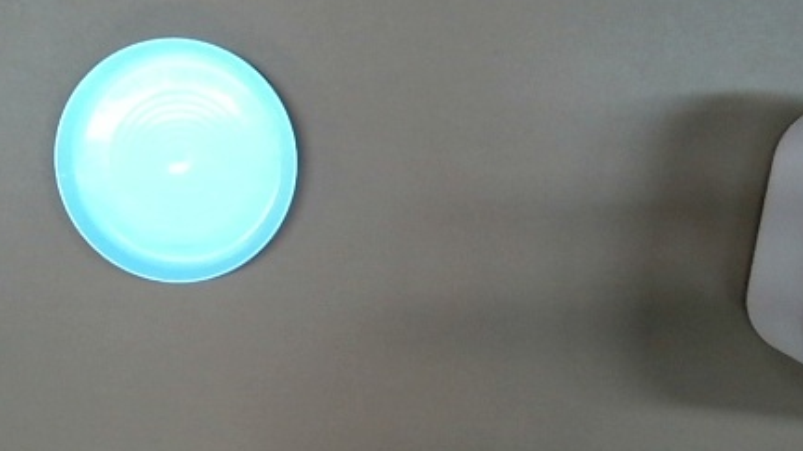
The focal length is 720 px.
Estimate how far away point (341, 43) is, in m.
0.551
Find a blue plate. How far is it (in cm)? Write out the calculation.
Location: (175, 147)
Edge pixels: (54, 160), (296, 160)
Span in the image = 296 - 54 = 242 px
Real span ≈ 18.6 cm
Distance = focal length · real span / span in the image = 720 · 18.6 / 242 = 55.3 cm
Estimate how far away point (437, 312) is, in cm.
58.3
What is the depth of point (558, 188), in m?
0.566
